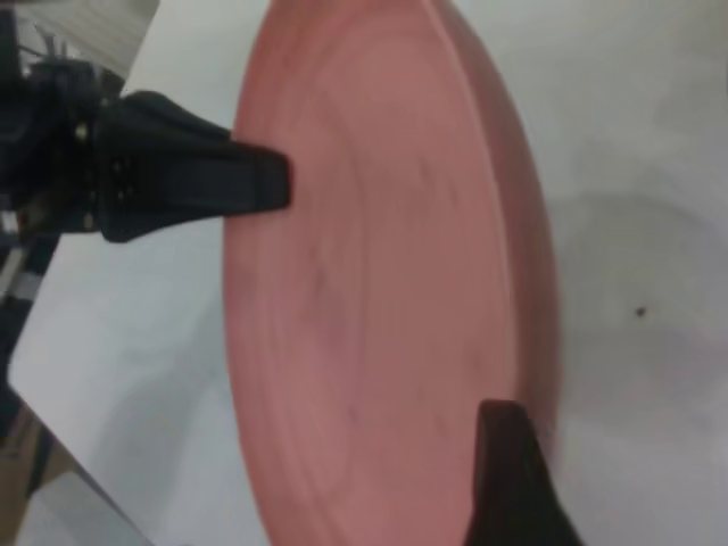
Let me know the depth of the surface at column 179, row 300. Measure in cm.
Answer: 63 cm
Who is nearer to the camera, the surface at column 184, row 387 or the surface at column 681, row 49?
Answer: The surface at column 681, row 49
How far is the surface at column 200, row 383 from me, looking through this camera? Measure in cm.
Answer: 56 cm
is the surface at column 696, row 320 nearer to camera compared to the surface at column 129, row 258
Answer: Yep
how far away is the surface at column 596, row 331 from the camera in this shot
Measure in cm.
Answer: 35 cm
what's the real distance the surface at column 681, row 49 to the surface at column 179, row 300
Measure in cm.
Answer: 45 cm
